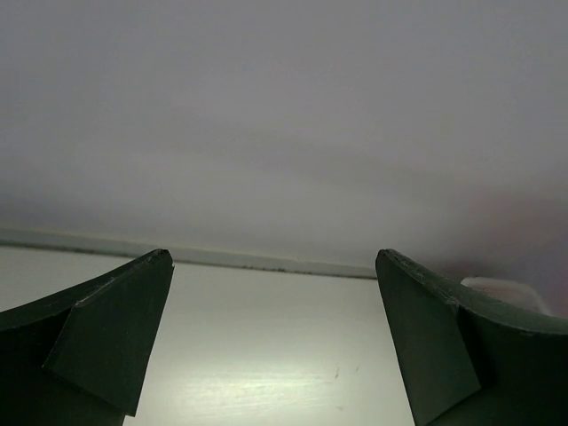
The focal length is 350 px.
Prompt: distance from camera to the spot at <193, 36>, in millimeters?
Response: approx. 332 mm

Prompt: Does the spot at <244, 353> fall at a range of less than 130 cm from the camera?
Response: yep

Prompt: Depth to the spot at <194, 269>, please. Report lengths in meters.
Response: approx. 0.608 m

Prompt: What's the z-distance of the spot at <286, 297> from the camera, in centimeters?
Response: approx. 64.9 cm

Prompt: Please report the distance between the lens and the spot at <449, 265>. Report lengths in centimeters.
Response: approx. 85.2 cm

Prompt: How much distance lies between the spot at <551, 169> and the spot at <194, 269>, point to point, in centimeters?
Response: approx. 62.9 cm

